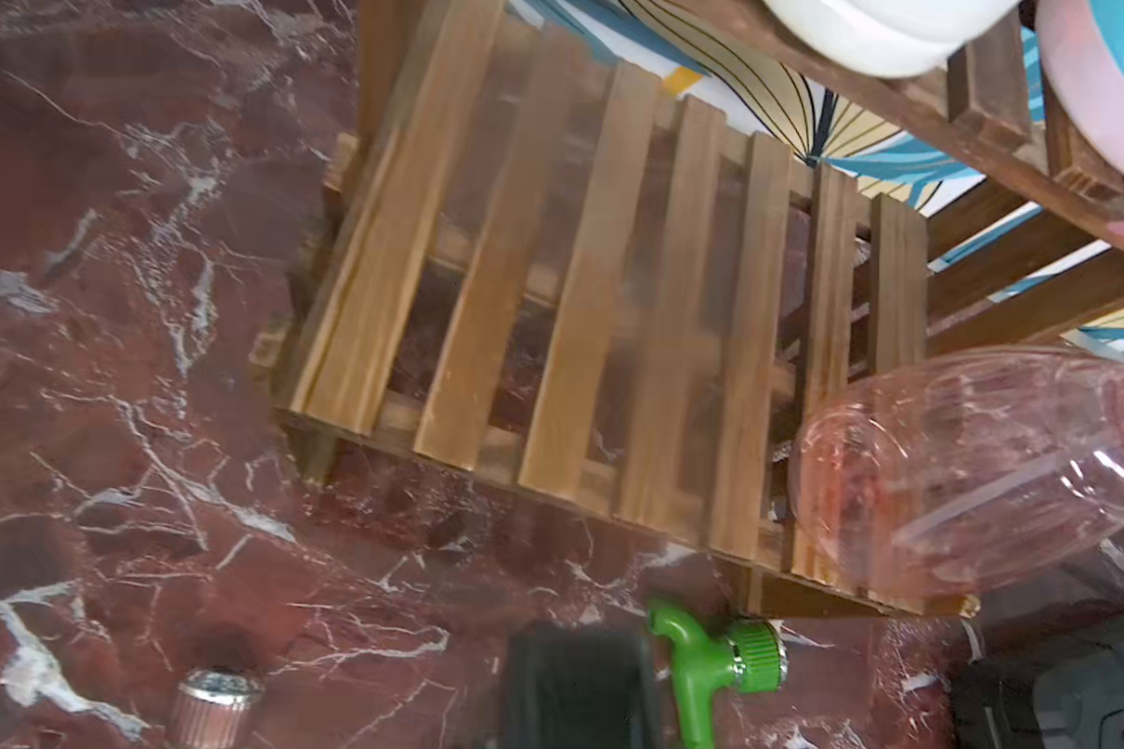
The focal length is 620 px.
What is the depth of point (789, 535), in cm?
27.5
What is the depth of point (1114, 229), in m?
0.196
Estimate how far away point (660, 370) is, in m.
0.271
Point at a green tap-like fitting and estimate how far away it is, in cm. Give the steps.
Pixel: (741, 658)
Edges: (675, 694), (785, 662)
Apparent size = sqrt((785 - 675)**2 + (694 - 662)**2) = 115 px
True size ~ 7.0 cm
Distance from the camera = focal length * true size / apparent size = 620 * 7.0 / 115 = 37.7 cm
